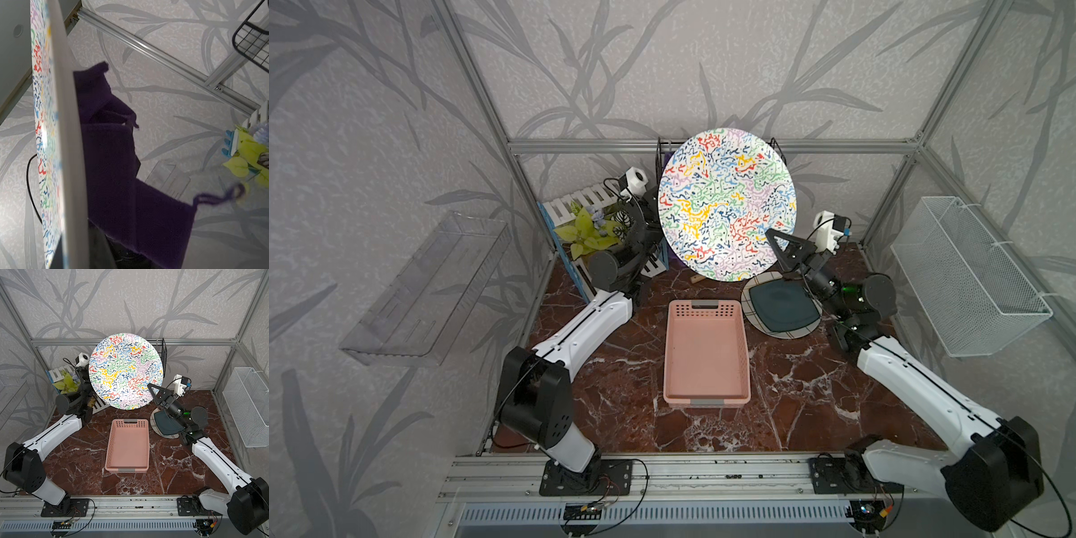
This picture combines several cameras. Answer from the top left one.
What depth does the camera see the point at (76, 141) at in millimetres? Roughly is fine. Format: JSON -> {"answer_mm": 67}
what depth is the point at (249, 168) at
I need it in millimetres. Roughly is fine. Format: JSON -> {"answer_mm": 570}
Which of the point at (74, 34) and the plate at (63, 150) is at the greater distance from the camera? Format: JSON -> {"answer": "point at (74, 34)"}
What distance is the point at (11, 260) from the camera at in millimetres? Roughly is fine. Format: JSON -> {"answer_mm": 709}
What is the depth value of the point at (191, 21) in millimetres? Roughly is fine. Format: JSON -> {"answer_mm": 653}
how far between the point at (249, 168) and the plate at (63, 150)
I need it in millimetres. Roughly is fine. Format: JSON -> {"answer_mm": 572}
Guess how far the point at (24, 120) is from the lens. I need it in millimetres. Roughly is fine. Format: JSON -> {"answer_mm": 780}
From this vantage point, how far off is the point at (185, 113) in millimetres? Roughly is fine. Format: JSON -> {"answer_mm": 837}
